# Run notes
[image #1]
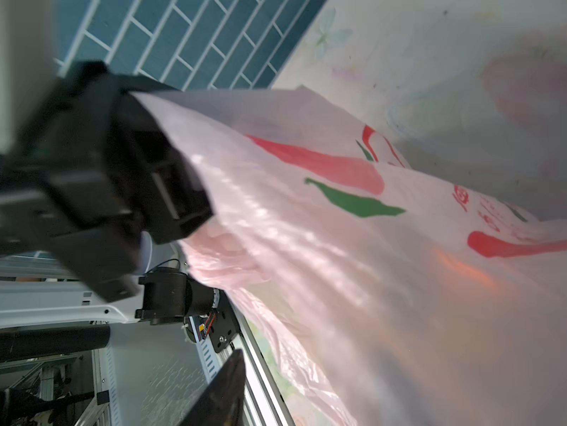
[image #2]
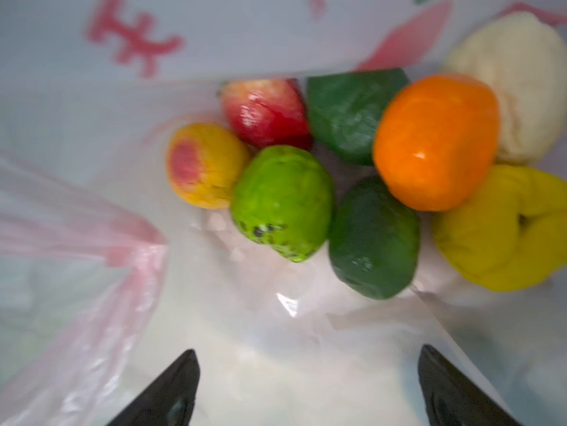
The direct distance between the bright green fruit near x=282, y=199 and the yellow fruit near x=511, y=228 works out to twelve centimetres.
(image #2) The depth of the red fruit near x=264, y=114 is seventeen centimetres.
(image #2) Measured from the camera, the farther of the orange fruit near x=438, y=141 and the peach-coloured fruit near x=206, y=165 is the peach-coloured fruit.
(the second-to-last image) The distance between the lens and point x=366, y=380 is eight centimetres.
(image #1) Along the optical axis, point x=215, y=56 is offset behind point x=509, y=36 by twenty-four centimetres.
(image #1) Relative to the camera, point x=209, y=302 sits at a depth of forty-eight centimetres.
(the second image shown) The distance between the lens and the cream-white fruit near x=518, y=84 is eleven centimetres.
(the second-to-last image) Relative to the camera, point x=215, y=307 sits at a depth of forty-nine centimetres.
